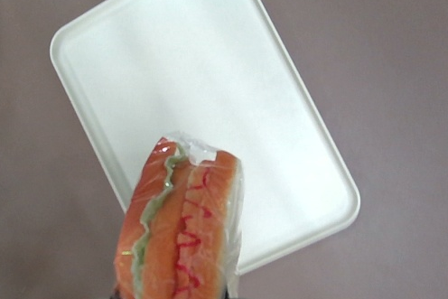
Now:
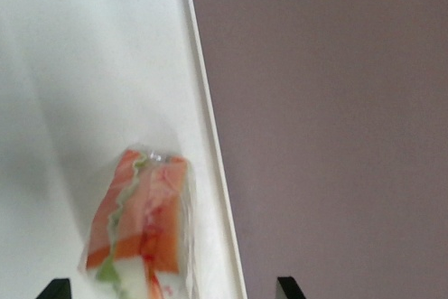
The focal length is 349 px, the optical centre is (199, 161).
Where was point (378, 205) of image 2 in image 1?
[425, 66]
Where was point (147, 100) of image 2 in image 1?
[240, 48]
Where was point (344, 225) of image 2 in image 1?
[399, 88]
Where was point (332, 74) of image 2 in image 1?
out of view
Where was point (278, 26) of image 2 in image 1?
out of view
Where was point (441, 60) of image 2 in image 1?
out of view
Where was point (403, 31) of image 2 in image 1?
out of view
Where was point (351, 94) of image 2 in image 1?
out of view
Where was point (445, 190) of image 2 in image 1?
out of view
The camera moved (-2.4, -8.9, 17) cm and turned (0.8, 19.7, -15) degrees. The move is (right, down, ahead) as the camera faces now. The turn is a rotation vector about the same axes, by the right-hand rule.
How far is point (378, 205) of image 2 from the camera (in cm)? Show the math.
Match in image 1: (425, 66)
Lens distortion: small
Corrected for the turn = (425, 66) rotated by (-0.8, -19.7, 15) degrees = (295, 123)
Parallax in x = 295 - 378 = -83 px
Pixels from centre = 295 - 199 = 96 px
Depth = (focal length * move right - pixels from centre * move ahead) / parallax = (349 * (-2.4) - 96 * 17) / (-83) = (-837.6 - 1632) / (-83) = -2469.6 / (-83) = 29.8 cm
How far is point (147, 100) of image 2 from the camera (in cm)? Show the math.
Match in image 1: (240, 48)
Lens distortion: small
Corrected for the turn = (240, 48) rotated by (-0.8, -19.7, 15) degrees = (148, 52)
Parallax in y = 52 - 100 = -48 px
Pixels from centre = 52 - 161 = -109 px
Depth = (focal length * move down - pixels from centre * move ahead) / parallax = (349 * (-8.9) - (-109) * 17) / (-48) = (-3106.1 - (-1853)) / (-48) = -1253.1 / (-48) = 26.1 cm
